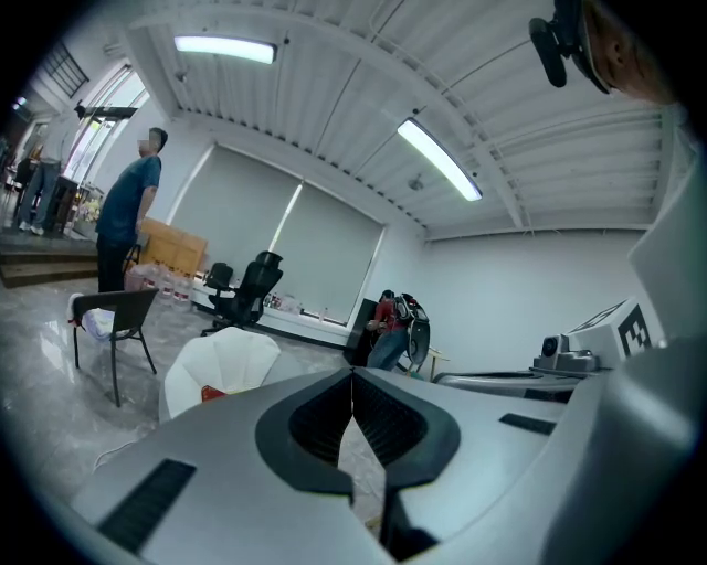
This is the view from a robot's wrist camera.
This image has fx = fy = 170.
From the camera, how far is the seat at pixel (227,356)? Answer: about 820mm
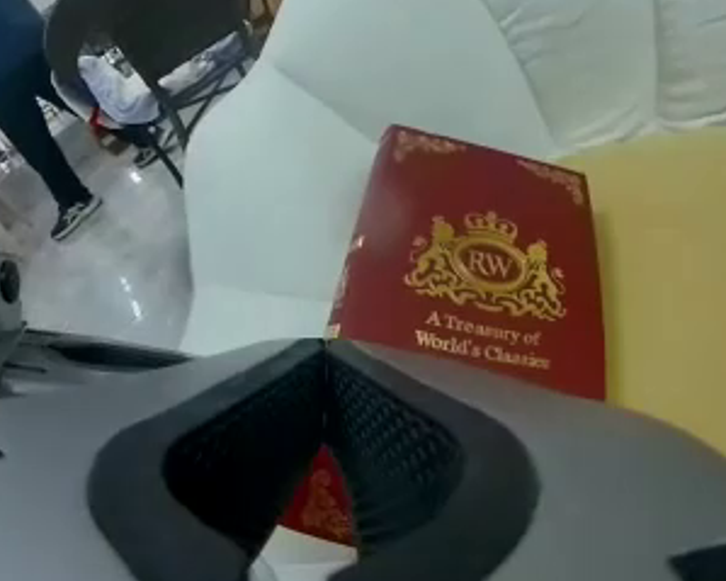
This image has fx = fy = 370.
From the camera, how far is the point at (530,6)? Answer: about 273mm
